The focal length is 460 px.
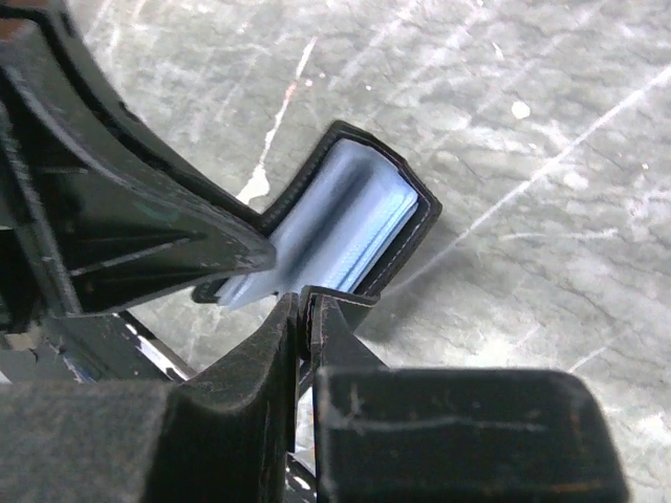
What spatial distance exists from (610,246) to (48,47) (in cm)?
21.9

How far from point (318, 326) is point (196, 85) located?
22.9 cm

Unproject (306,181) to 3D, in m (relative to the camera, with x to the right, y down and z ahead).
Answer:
(-0.012, -0.028, 0.181)

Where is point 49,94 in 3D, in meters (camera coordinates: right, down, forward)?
(-0.077, -0.042, 0.120)

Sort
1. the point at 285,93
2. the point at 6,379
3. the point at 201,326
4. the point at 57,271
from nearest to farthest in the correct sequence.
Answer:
the point at 57,271 → the point at 285,93 → the point at 201,326 → the point at 6,379

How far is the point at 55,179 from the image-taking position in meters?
0.140

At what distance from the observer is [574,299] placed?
0.200 m

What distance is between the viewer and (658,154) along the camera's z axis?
0.184 meters

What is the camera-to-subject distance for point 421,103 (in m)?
0.224

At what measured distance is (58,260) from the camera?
0.148m

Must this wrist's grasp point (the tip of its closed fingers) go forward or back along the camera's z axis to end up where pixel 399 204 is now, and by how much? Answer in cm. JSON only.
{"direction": "forward", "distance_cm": 3.0}

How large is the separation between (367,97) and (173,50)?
0.470ft

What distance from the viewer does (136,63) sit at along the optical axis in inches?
12.10

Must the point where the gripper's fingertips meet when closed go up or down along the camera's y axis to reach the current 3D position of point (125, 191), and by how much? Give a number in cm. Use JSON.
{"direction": "up", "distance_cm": 3.8}

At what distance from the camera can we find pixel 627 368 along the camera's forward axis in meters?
0.192

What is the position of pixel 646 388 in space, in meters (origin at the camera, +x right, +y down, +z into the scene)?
(0.130, 0.057, 0.190)

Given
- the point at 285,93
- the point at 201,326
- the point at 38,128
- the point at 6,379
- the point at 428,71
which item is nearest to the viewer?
the point at 38,128

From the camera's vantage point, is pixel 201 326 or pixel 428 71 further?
pixel 201 326

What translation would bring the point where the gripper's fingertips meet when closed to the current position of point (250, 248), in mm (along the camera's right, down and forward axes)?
(-27, -19, 38)

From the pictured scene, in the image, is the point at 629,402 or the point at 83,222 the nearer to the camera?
the point at 83,222

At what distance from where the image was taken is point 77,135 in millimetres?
127

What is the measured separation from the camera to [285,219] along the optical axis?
7.46 inches

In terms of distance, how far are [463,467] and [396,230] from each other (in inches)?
6.12

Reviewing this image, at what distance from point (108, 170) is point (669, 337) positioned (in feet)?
0.720

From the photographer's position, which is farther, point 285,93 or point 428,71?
point 285,93

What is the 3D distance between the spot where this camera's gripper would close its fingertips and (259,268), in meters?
0.055
